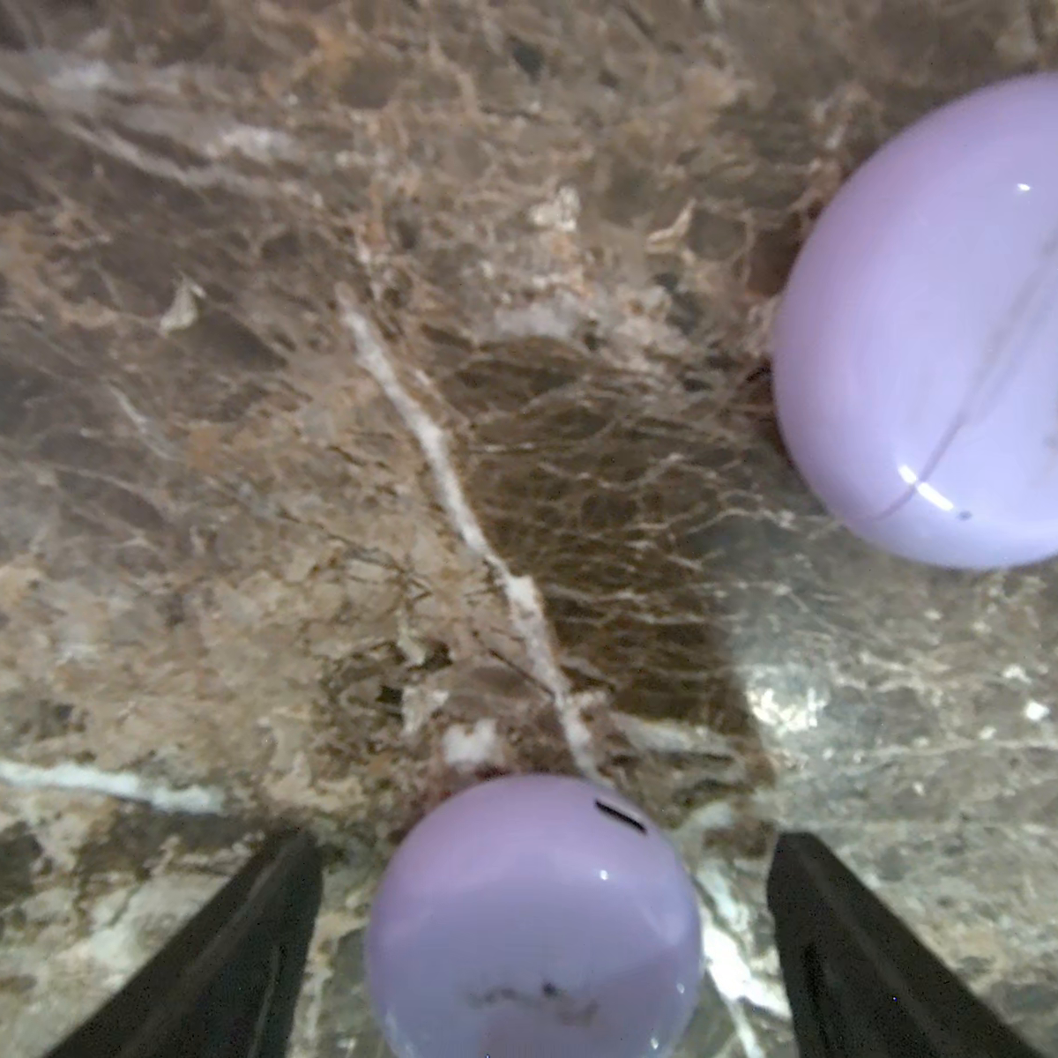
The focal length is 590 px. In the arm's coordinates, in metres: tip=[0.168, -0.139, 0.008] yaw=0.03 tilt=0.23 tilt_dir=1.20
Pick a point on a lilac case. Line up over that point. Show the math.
Lilac case: at (529, 924)
Where the gripper would land: (543, 863)
Offset right in the picture ≈ -0.003 m
Offset up in the picture ≈ 0.006 m, after correcting for the viewing angle (in raw pixels, the point is below the landing spot)
Picture right, in the arm's axes = (cos(yaw), sin(yaw)) = (cos(0.03), sin(0.03)) = (1.000, 0.030)
Picture up, in the arm's axes = (-sin(yaw), cos(yaw)) = (-0.030, 1.000)
Move = offset right × picture right + offset up × picture up = -0.003 × (1.000, 0.030) + 0.006 × (-0.030, 1.000) = (-0.003, 0.006) m
Goal = tip + move = (0.168, -0.139) + (-0.003, 0.006) = (0.165, -0.133) m
Distance to move = √((-0.003)² + 0.006²) = 0.007 m
Lined up before the move (within 0.02 m)? 0.007 < 0.02, so yes
